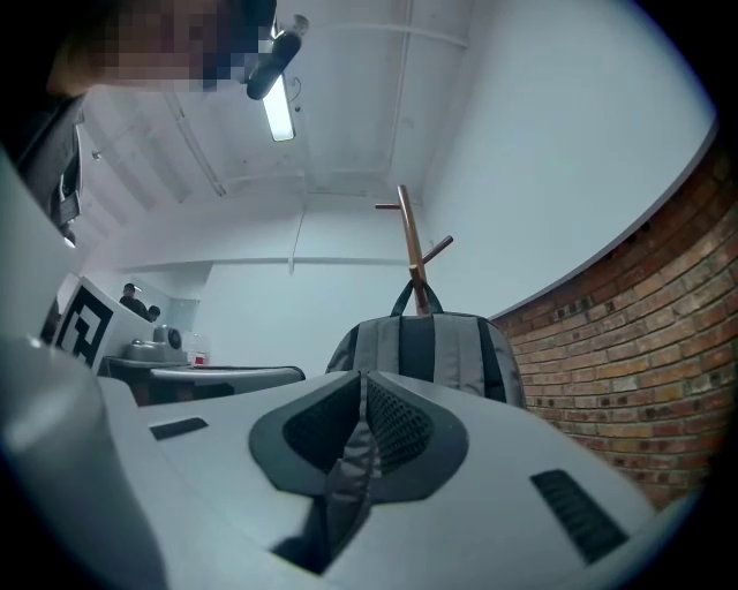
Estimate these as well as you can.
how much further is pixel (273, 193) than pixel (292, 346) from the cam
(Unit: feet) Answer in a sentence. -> Compared with pixel (292, 346), pixel (273, 193) is farther from the lens by 2.1 feet.
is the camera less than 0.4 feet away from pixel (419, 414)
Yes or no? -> Yes
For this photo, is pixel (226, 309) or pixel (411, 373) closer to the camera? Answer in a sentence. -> Of pixel (226, 309) and pixel (411, 373), the shallower in depth is pixel (411, 373).
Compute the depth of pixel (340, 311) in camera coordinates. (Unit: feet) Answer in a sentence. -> The scene depth at pixel (340, 311) is 4.8 feet.
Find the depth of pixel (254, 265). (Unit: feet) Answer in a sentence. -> Measured from the camera, pixel (254, 265) is 5.2 feet away.
